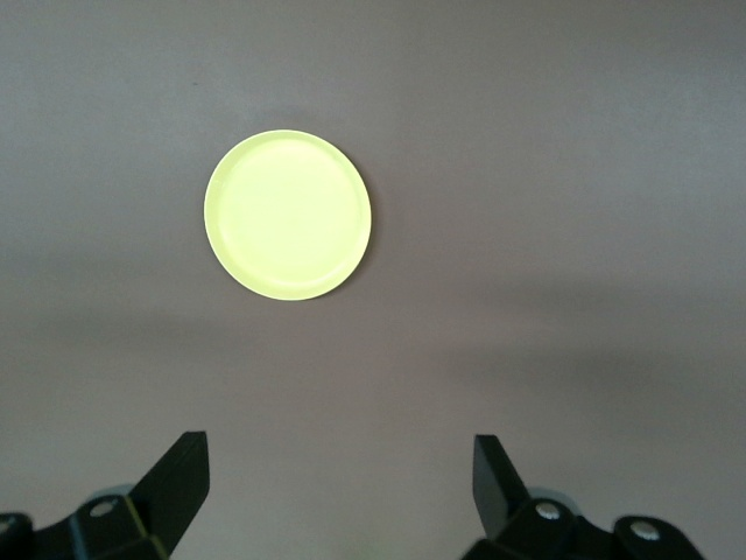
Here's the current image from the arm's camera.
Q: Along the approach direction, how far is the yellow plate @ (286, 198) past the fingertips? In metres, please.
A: 0.355 m
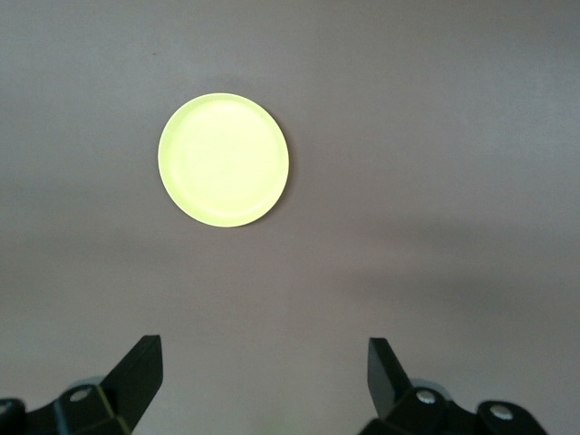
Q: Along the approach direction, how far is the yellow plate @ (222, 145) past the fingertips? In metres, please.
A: 0.352 m
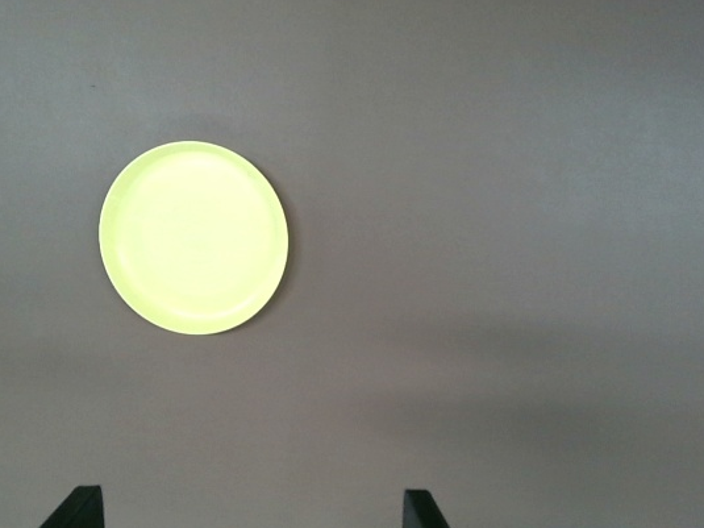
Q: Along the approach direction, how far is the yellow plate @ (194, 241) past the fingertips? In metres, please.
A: 0.356 m
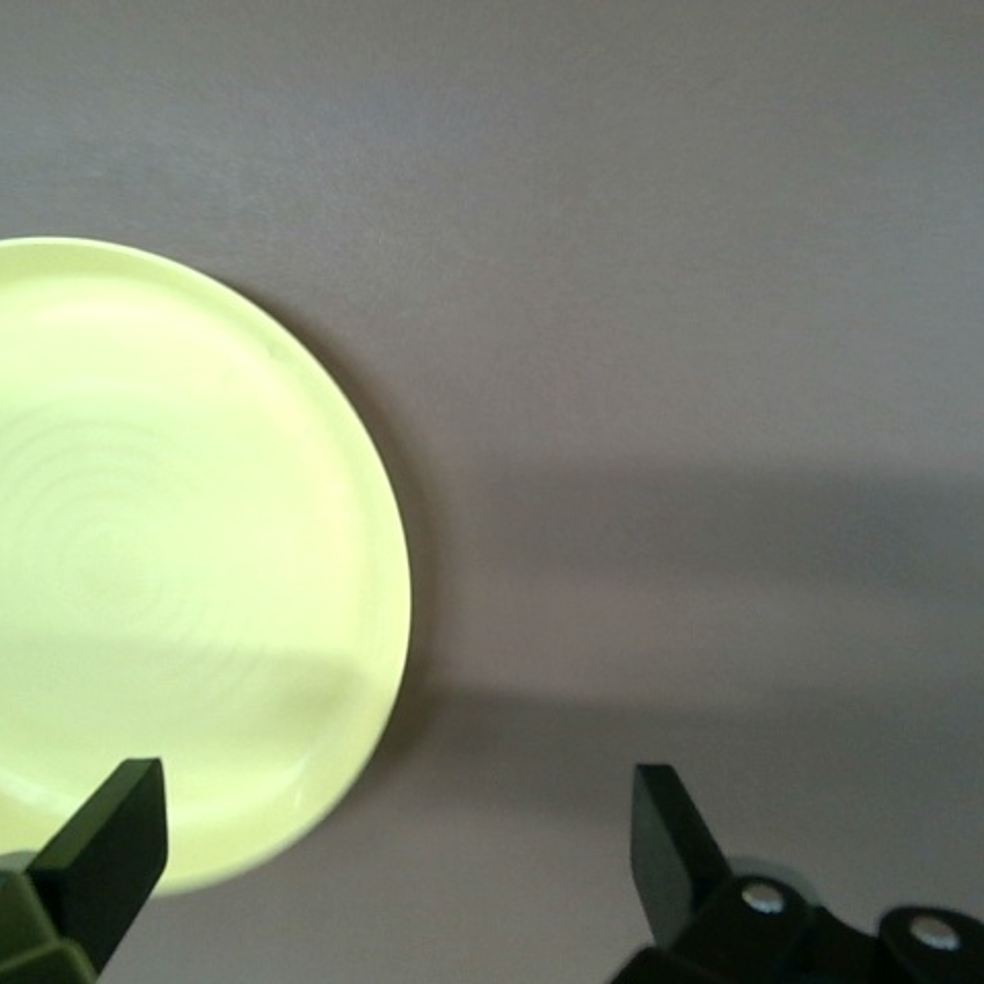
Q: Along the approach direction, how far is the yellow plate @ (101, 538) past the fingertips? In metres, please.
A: 0.068 m
